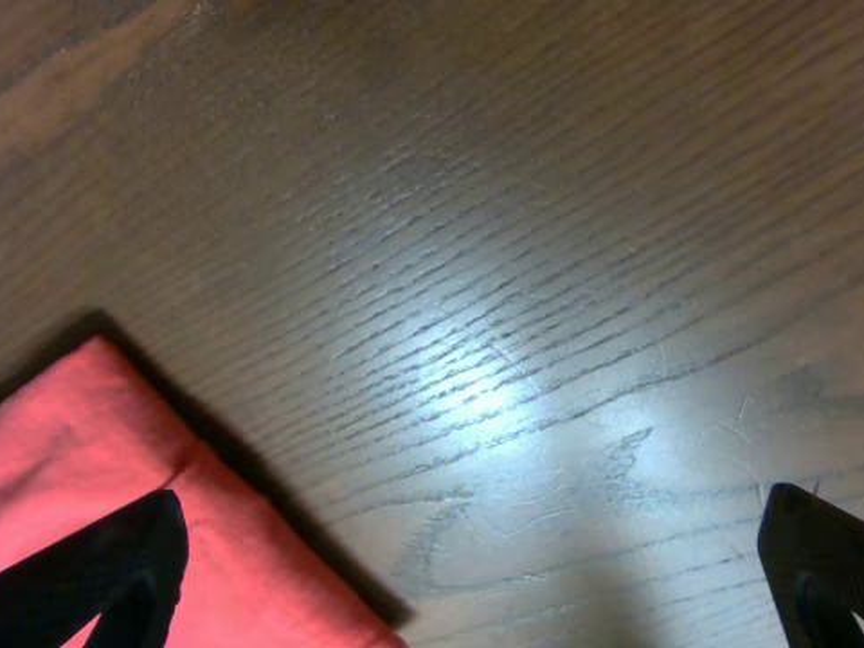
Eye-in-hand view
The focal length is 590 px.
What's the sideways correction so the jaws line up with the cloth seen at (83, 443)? 14.1 cm left.
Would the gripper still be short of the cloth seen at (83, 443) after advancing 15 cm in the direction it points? Nope
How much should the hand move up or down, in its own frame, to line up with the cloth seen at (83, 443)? 5.7 cm down.
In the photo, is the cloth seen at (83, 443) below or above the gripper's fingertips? Above.
